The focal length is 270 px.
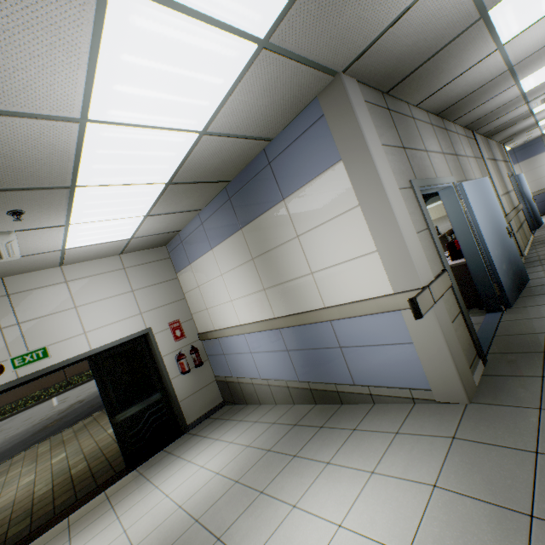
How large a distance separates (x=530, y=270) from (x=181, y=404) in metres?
7.65

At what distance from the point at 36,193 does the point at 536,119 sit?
39.2ft

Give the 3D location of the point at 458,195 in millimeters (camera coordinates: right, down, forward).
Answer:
(2827, -1171, 4141)

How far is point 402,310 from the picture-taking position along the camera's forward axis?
8.91 feet

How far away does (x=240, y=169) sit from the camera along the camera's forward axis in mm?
3803

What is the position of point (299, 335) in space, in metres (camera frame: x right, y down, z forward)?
(0.38, 0.90, 3.91)

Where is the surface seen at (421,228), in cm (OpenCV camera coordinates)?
(158, -47, 289)

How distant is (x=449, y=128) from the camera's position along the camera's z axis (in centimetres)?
503

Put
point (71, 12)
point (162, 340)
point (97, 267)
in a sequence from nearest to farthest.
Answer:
1. point (71, 12)
2. point (97, 267)
3. point (162, 340)

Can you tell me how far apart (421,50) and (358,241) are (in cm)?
194

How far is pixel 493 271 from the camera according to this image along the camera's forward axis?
4.12 m

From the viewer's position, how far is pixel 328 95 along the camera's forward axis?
2.69m

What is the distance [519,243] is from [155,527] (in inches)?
346

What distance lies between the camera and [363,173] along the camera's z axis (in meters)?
2.64

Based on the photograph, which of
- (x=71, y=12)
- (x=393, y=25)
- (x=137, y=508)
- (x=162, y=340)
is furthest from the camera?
(x=162, y=340)

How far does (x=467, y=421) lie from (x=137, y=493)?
4330 mm

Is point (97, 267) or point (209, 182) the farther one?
point (97, 267)

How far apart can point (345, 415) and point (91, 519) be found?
3.80 m

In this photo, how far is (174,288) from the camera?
6180 millimetres

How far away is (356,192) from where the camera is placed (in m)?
2.74

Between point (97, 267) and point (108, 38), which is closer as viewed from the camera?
point (108, 38)

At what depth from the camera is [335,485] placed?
7.49ft

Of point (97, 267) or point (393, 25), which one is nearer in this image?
point (393, 25)
